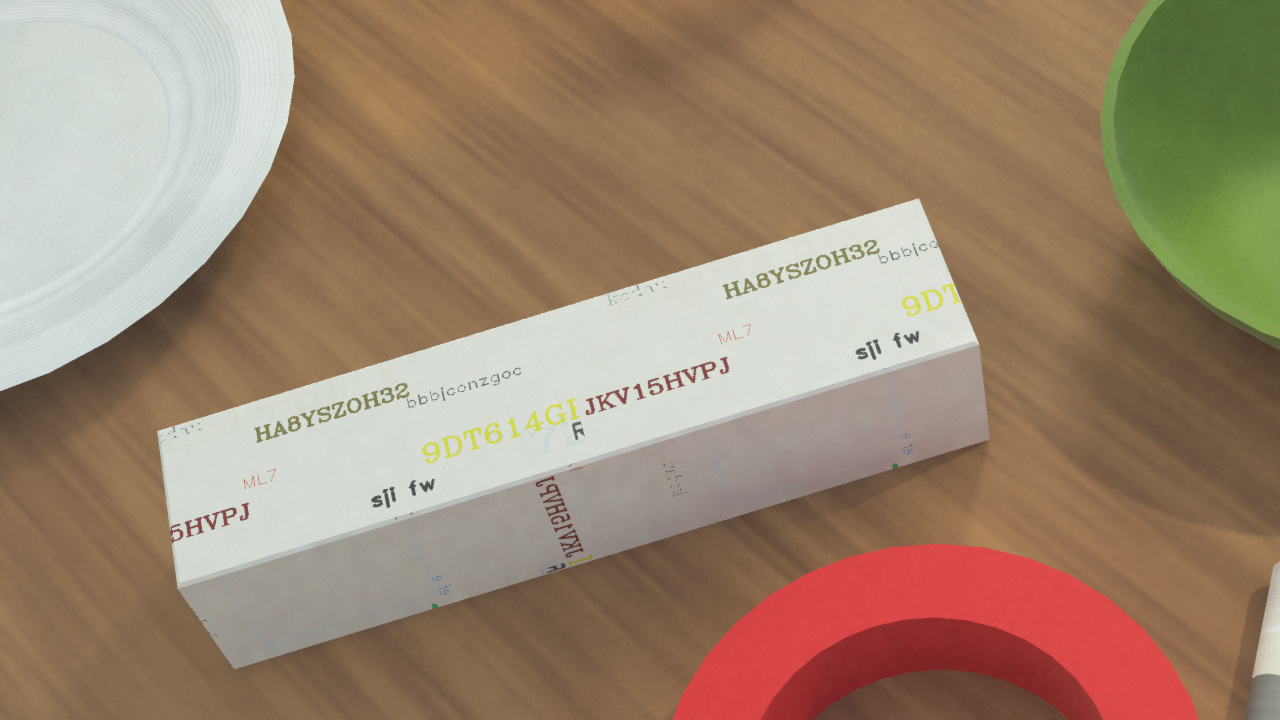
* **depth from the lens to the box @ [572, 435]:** 51 cm
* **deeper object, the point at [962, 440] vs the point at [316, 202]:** the point at [316, 202]
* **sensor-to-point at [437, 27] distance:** 65 cm
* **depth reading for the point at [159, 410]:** 59 cm
